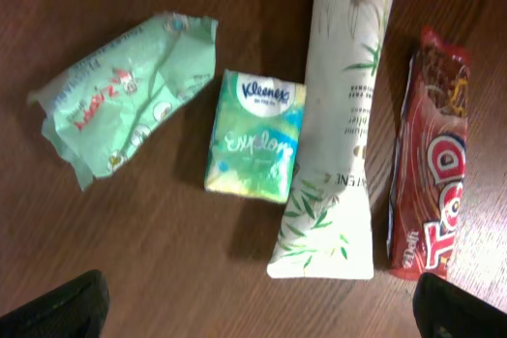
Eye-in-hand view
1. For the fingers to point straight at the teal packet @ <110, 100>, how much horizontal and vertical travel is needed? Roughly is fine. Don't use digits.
Left eight centimetres; up four centimetres
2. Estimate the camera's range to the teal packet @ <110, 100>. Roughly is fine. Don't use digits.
Sixteen centimetres
